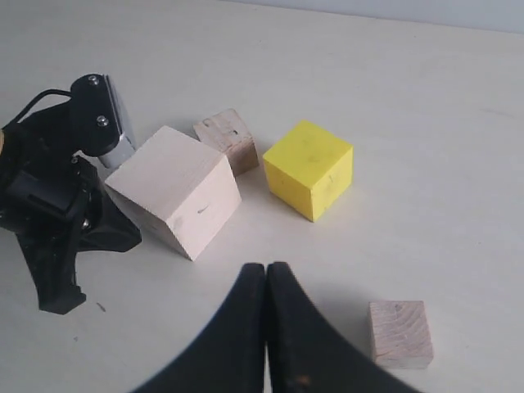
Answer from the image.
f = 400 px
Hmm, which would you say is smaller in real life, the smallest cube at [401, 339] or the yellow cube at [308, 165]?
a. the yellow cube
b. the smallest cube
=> b. the smallest cube
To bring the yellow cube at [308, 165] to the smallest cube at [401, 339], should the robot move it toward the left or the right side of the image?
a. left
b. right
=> b. right
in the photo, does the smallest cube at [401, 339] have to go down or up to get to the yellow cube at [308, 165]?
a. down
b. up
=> b. up
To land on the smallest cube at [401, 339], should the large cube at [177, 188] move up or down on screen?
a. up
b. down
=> b. down
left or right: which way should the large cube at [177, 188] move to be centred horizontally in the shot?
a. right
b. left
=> a. right
